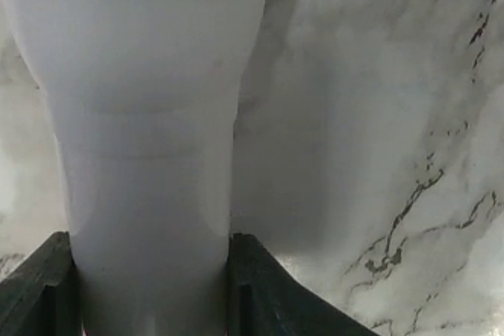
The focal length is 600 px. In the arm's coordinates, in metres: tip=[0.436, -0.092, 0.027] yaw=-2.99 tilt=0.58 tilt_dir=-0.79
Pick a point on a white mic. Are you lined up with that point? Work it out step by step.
White mic: at (149, 138)
Going straight down, the gripper lands at: (158, 249)
Error right in the image ≈ 0.011 m
Error up in the image ≈ 0.042 m
Image right, in the arm's axes = (cos(yaw), sin(yaw)) = (cos(-2.99), sin(-2.99)) = (-0.989, -0.151)
Image up, in the arm's axes = (-sin(yaw), cos(yaw)) = (0.151, -0.989)
Move = error right × image right + error up × image up = 0.011 × (-0.989, -0.151) + 0.042 × (0.151, -0.989) = (-0.005, -0.043) m
New position = tip + move = (0.436, -0.092) + (-0.005, -0.043) = (0.431, -0.135) m
Length of the move = √((-0.005)² + (-0.043)²) = 0.043 m
Lined up (within 0.02 m)? 0.043 ≥ 0.02, so no
